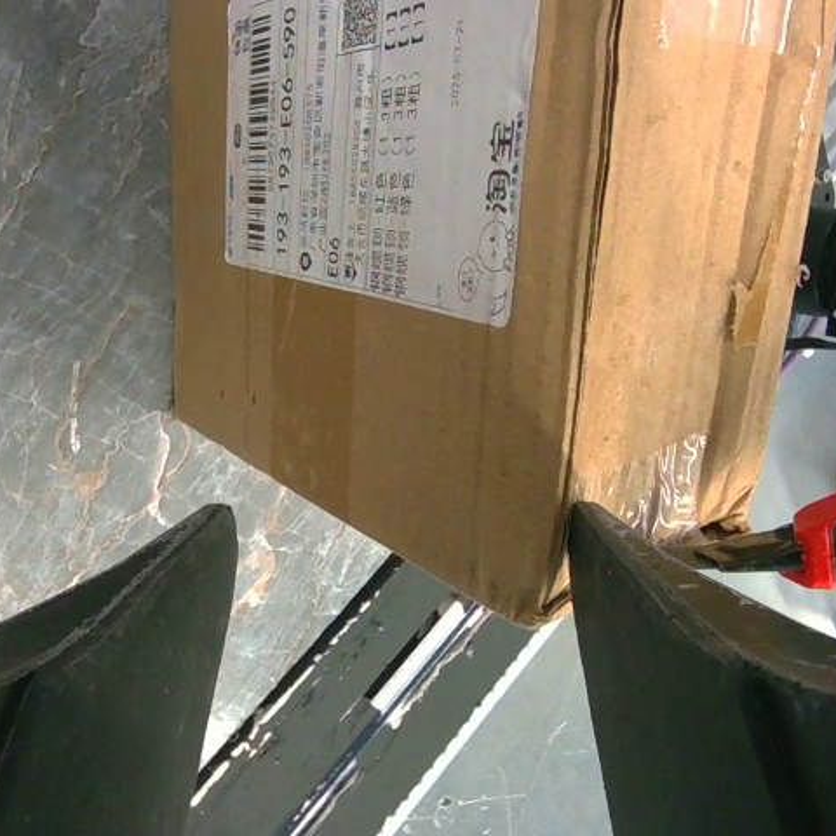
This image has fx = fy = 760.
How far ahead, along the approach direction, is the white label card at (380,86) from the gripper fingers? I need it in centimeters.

Still 7.3 cm.

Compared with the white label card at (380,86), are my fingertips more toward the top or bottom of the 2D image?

The fingertips are nearer the bottom of the 2D image than the white label card at (380,86).

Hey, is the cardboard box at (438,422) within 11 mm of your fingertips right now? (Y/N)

N

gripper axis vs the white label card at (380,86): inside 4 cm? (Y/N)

N

